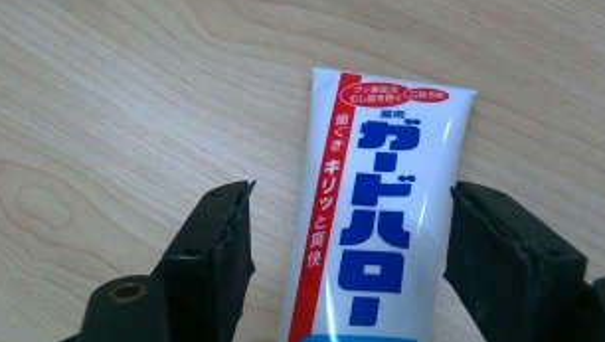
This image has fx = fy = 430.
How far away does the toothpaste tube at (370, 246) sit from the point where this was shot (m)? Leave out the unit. 0.122
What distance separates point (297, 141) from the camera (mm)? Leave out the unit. 165
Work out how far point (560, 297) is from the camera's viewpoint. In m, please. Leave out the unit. 0.067
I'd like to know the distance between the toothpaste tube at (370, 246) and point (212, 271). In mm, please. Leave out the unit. 62
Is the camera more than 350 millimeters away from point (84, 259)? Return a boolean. False
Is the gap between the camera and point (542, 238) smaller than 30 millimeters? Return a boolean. False
